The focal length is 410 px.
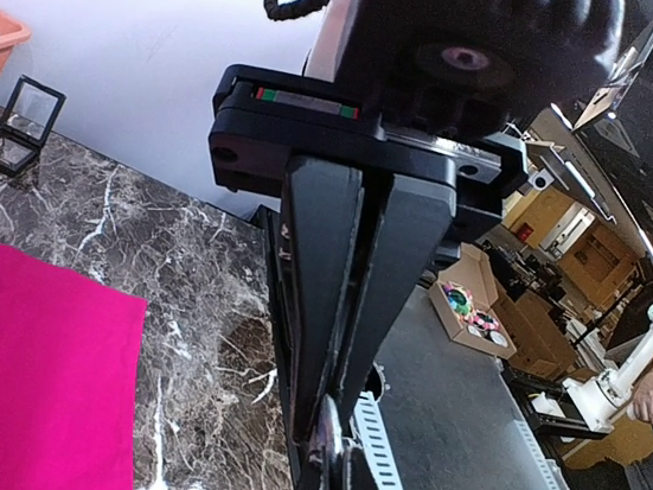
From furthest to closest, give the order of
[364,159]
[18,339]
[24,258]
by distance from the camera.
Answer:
[24,258] > [18,339] > [364,159]

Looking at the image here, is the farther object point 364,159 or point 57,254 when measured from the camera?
point 57,254

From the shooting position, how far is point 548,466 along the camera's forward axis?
54.2 centimetres

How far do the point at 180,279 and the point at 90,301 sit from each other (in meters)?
0.115

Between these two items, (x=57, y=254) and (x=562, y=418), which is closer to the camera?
(x=57, y=254)

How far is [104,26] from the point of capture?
1.511 feet

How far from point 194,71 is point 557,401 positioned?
96.8cm

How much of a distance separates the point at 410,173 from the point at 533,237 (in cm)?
554.4

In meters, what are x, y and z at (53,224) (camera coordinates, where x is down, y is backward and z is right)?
(-0.021, -0.345, -0.273)

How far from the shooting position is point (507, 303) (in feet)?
6.987

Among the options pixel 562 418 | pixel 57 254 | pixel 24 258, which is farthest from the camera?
pixel 562 418

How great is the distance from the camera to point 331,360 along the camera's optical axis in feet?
0.346

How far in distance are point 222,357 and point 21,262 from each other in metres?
0.205

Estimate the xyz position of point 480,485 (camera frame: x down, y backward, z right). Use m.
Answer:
(0.295, -0.415, 0.190)

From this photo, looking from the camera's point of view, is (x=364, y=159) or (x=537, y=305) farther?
(x=537, y=305)

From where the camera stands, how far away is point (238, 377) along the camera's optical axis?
355 millimetres

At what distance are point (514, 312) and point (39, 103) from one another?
7.321ft

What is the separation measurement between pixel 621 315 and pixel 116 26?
10.202 ft

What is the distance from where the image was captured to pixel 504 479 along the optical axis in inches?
17.71

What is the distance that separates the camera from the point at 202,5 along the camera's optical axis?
0.476 metres

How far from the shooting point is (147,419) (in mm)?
264

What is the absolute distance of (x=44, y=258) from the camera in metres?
0.309

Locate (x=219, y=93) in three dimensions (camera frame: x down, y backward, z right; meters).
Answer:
(-0.044, -0.111, -0.031)
